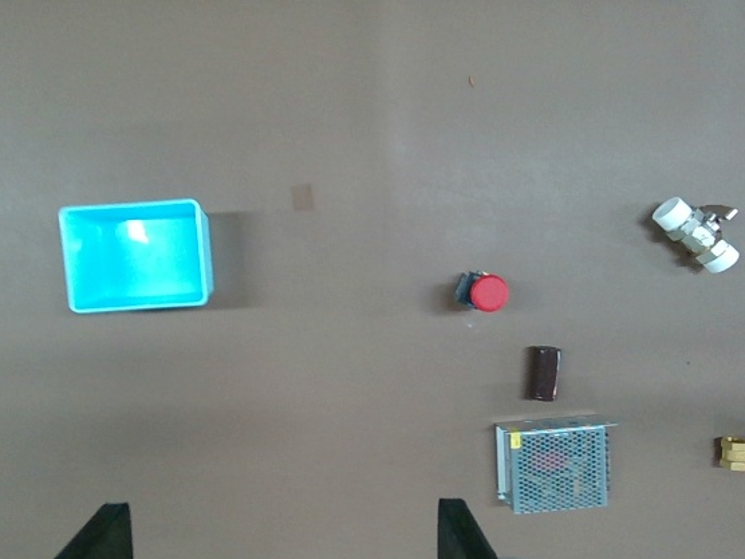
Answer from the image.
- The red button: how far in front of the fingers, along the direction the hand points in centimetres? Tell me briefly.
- Close to 37.0 cm.
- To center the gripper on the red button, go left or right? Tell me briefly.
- The red button? right.
